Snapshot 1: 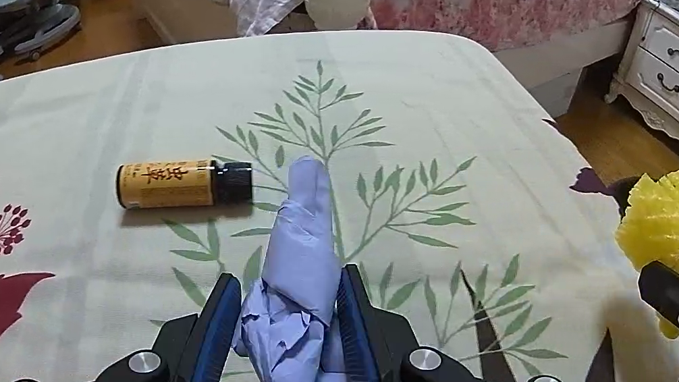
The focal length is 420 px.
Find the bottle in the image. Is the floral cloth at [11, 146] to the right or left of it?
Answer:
left
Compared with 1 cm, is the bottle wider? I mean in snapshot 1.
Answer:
yes
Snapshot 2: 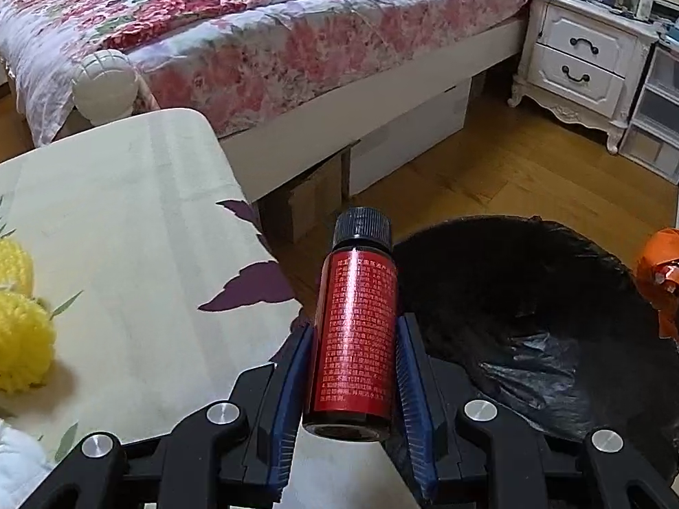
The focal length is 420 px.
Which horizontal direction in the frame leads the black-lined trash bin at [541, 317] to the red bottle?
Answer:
left
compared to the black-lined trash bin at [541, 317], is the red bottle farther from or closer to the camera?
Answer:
closer
